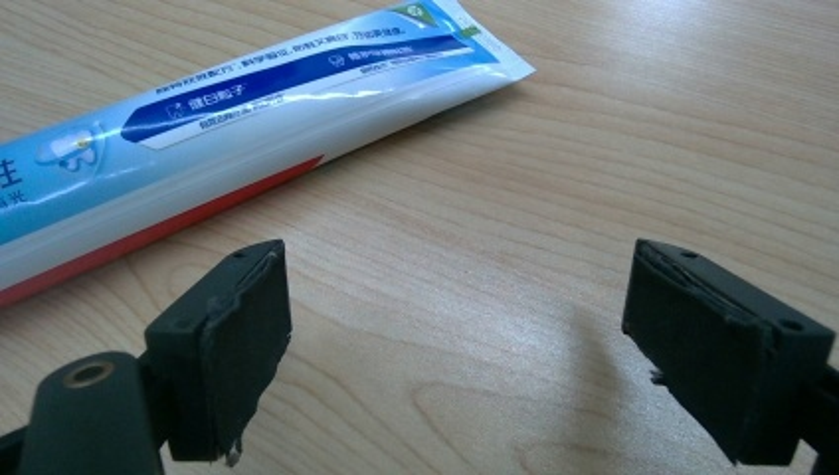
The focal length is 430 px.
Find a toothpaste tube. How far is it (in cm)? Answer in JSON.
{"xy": [123, 173], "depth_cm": 11.0}
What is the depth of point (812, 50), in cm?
15.9
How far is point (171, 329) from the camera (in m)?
0.062
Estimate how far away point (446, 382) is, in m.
0.110
